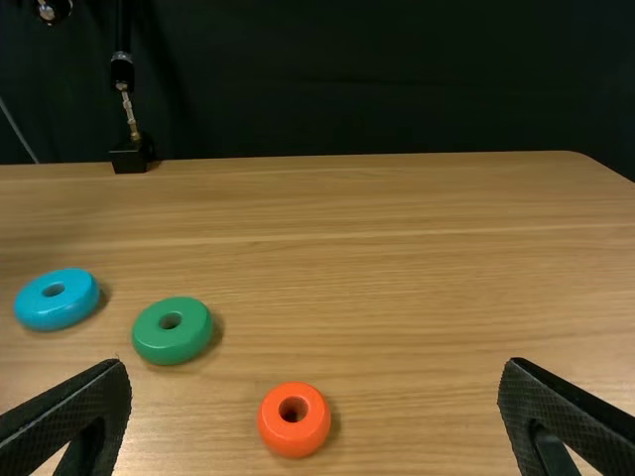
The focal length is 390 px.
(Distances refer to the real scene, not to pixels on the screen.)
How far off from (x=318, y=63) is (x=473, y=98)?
26.6cm

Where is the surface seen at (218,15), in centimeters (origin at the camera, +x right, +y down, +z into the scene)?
(-14.0, -34.2, 58.1)

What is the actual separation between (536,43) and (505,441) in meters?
0.617

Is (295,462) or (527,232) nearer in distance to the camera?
(295,462)

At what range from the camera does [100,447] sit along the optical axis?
0.274ft

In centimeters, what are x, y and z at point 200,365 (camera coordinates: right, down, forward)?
(-7.9, 9.1, 27.7)

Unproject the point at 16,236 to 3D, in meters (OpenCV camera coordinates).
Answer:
(-0.328, -0.004, 0.424)

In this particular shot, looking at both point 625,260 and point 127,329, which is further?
point 625,260

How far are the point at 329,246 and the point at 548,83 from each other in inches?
20.15

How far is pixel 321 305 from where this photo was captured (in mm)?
327

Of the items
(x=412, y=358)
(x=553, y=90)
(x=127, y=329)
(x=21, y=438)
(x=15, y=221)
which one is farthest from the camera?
(x=553, y=90)

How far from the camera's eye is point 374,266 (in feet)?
1.223

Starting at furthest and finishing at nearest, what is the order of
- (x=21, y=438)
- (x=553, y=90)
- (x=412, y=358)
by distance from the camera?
1. (x=553, y=90)
2. (x=412, y=358)
3. (x=21, y=438)

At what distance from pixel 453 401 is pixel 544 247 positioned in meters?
0.229

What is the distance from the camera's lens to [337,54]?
2.001 ft

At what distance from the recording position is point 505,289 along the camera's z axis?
1.124 feet

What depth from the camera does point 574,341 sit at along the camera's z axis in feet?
0.956

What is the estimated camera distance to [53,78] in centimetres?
61.2

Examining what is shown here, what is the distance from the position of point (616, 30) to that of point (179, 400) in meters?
0.781

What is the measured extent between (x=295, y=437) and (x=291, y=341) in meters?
0.089

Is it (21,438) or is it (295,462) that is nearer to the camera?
(21,438)

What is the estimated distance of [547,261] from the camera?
0.376m

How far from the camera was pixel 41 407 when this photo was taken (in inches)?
2.68
